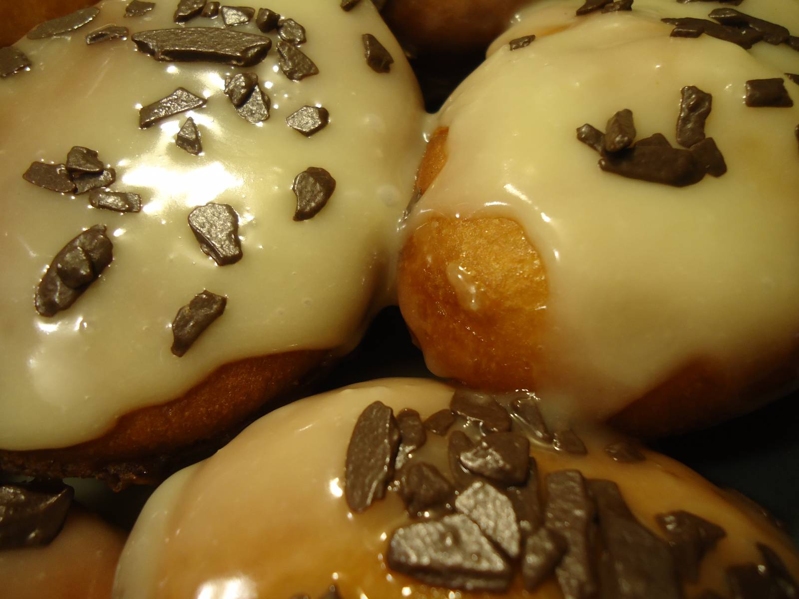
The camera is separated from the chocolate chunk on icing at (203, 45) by 10.0 cm.
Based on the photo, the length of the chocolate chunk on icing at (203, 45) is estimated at 1.5 cm.
